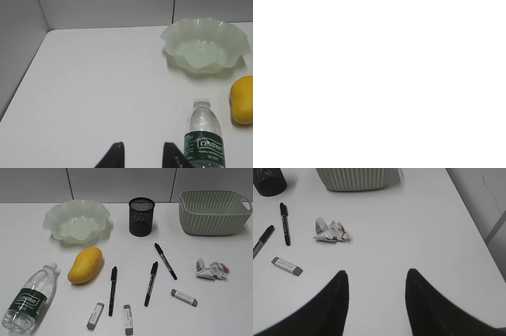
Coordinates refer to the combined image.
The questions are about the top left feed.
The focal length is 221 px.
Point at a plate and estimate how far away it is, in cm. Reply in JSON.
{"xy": [205, 42], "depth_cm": 61.3}
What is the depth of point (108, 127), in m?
0.432
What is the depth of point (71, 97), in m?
0.491
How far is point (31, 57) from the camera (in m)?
0.586
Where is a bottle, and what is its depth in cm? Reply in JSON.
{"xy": [205, 145], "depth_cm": 33.8}
